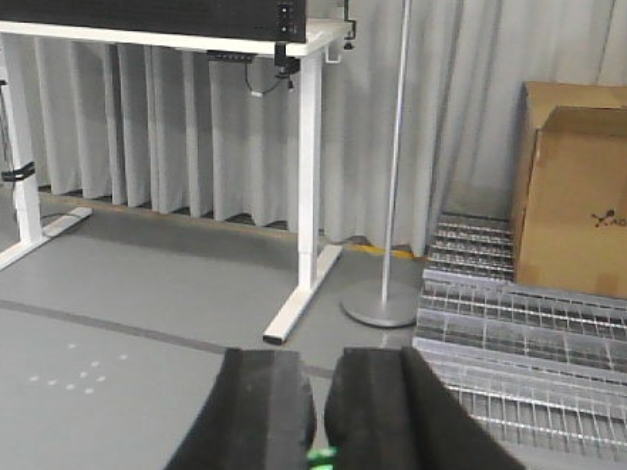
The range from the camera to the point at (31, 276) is 92 in.
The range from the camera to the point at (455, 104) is 93 in.
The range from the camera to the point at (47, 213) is 110 in.
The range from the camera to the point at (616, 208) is 70 in.
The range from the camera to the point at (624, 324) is 73 in.
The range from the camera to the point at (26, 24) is 75 in.
